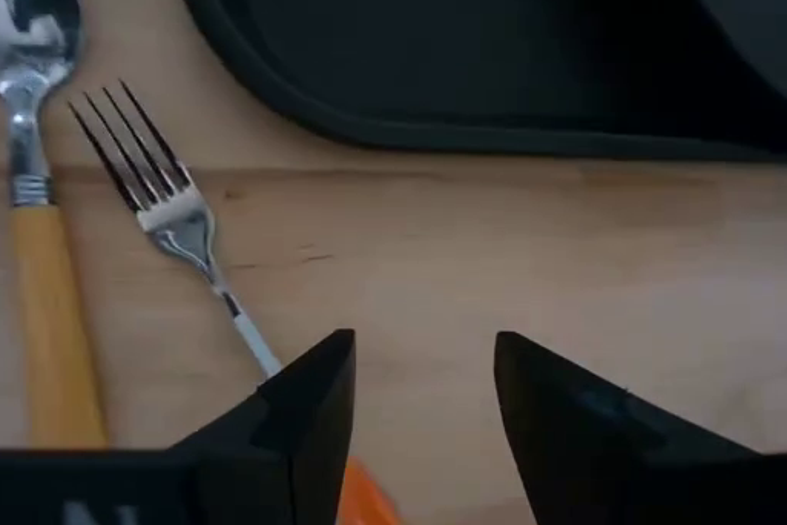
Query: Check the distance from my fingertips to the fork at (175,220). A rough figure will do. Use a full sentence.
Result: The straight-line distance between the gripper tips and the fork at (175,220) is 10 centimetres.
Query: For alignment with the spoon at (37,220), what lateral step should the arm take? A rough figure will do. Use a full sentence.
Result: The lateral shift required before the jaws line up with the spoon at (37,220) is 11 centimetres to the left.
Query: Along the approach axis, how far is the spoon at (37,220) ahead of the jaws? A rough figure will do. Use a full sentence.
Result: Counting only the direction the gripper points, the spoon at (37,220) is ahead of the jaw tips by 4 centimetres.
